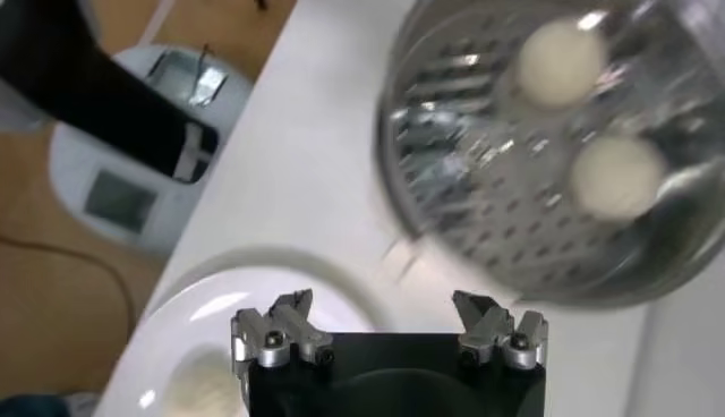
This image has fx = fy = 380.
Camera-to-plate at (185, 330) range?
42.7 cm.
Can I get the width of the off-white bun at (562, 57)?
7.2 cm.
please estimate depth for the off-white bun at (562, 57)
32.2 cm.
